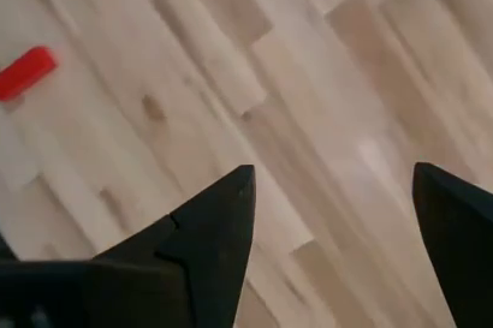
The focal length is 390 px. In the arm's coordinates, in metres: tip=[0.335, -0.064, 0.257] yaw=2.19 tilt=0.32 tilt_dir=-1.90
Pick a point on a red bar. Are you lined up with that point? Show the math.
Red bar: at (23, 72)
Going straight down, the gripper lands at: (366, 103)
Offset right in the image ≈ -0.353 m
Offset up in the image ≈ 0.030 m
Image right, in the arm's axes = (cos(yaw), sin(yaw)) = (cos(2.19), sin(2.19)) = (-0.580, 0.814)
Image up, in the arm's axes = (-sin(yaw), cos(yaw)) = (-0.814, -0.580)
Move = offset right × image right + offset up × image up = -0.353 × (-0.580, 0.814) + 0.030 × (-0.814, -0.580) = (0.180, -0.305) m
Goal = tip + move = (0.335, -0.064) + (0.180, -0.305) = (0.515, -0.369) m
Distance to move = √(0.180² + (-0.305)²) = 0.354 m
Lined up (within 0.02 m)? 0.354 ≥ 0.02, so no
